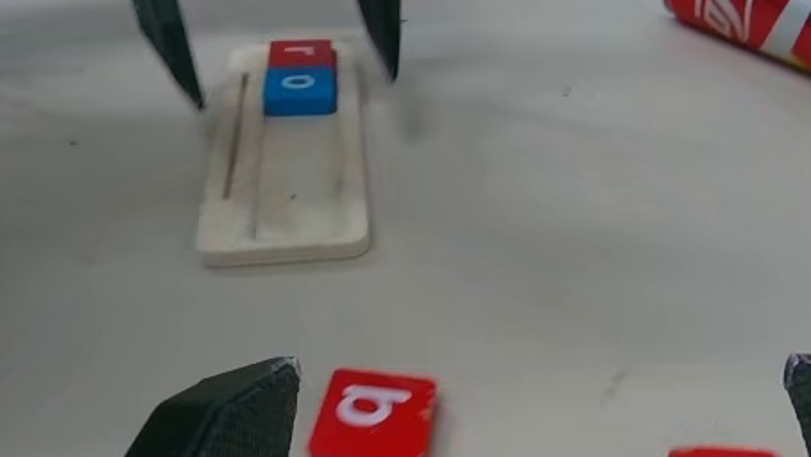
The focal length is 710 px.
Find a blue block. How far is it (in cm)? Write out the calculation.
Location: (292, 90)
Edges: (264, 92), (335, 92)
Size in the image = 335 − 264 = 71 px
Real size ≈ 3.1 cm
Depth = focal length × real size / size in the image = 710 × 3.1 / 71 = 31.0 cm
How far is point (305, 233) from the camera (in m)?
0.243
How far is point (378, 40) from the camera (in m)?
0.288
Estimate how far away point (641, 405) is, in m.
0.198
